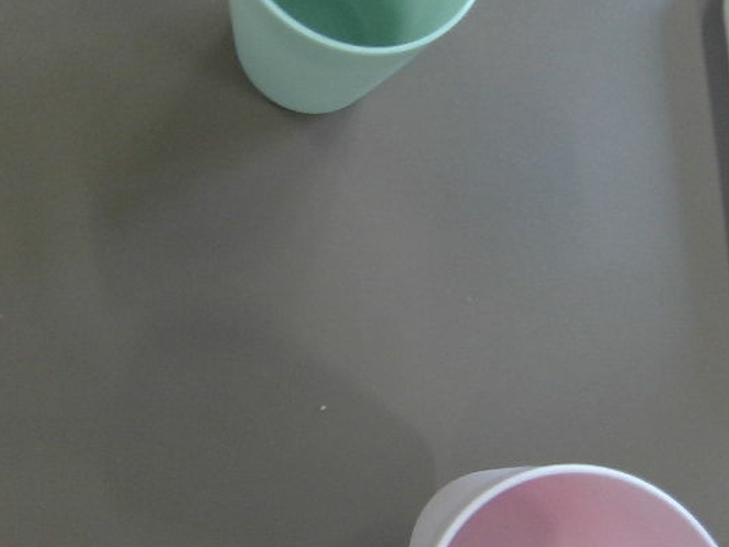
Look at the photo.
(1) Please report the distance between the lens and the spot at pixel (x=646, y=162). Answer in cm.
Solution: 32.2 cm.
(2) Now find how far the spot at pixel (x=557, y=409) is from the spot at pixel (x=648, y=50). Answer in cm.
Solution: 19.1 cm.
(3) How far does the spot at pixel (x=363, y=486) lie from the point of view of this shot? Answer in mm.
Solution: 271 mm.
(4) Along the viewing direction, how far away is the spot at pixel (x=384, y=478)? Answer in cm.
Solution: 27.4 cm.
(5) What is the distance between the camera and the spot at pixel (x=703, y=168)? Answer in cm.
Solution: 33.1 cm.
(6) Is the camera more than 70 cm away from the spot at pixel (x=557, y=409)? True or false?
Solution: False.
